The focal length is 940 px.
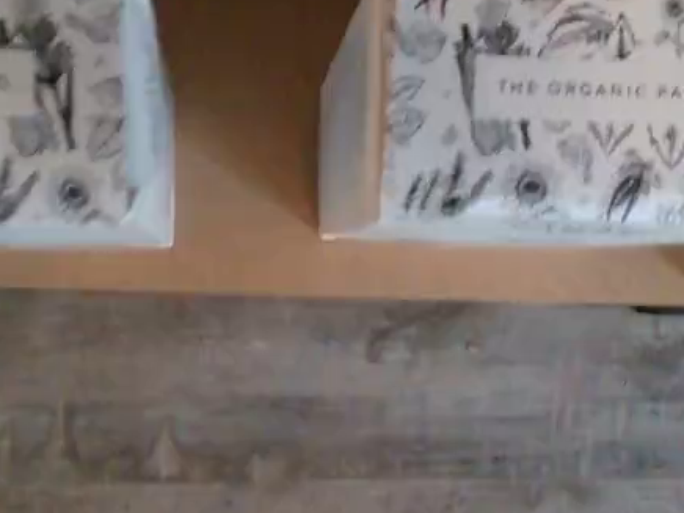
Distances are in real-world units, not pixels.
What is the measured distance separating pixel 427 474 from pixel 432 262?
0.417 ft

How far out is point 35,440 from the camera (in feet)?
1.497

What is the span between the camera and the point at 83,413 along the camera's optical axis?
46.0cm

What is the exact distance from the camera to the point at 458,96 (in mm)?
222

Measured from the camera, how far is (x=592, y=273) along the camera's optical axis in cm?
41.9

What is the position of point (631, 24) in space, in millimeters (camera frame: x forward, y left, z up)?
(226, -68, 55)

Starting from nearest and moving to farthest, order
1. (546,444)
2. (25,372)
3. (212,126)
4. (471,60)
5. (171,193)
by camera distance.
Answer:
(471,60) < (171,193) < (212,126) < (25,372) < (546,444)

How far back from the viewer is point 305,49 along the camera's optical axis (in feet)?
1.327

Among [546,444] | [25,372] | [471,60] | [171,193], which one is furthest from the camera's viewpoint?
[546,444]

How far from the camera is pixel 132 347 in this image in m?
0.465

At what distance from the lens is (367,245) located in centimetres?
40.8

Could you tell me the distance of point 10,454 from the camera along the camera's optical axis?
0.455m

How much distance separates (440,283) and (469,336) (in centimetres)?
8.2

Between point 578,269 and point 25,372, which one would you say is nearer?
point 578,269

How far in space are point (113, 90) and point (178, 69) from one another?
0.192 meters

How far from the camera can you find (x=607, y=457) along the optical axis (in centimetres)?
49.2

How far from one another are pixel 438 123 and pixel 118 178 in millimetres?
75

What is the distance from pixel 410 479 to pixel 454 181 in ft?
0.941

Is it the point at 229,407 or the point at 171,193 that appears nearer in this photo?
the point at 171,193

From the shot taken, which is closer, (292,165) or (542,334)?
(292,165)

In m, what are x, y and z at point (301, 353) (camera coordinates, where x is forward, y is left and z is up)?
(0.475, 0.020, -0.049)

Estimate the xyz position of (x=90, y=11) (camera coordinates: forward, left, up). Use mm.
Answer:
(211, 57, 55)
